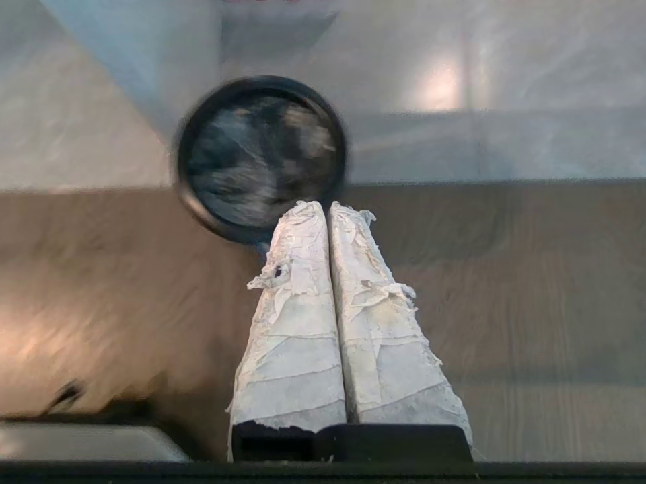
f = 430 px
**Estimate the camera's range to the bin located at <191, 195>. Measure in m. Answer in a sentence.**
The bin located at <191, 195> has a depth from the camera of 0.50 m.

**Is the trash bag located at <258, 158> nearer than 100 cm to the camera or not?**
yes

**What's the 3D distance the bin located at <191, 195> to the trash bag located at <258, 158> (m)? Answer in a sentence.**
A straight line from the bin located at <191, 195> to the trash bag located at <258, 158> would be 0.10 m long.

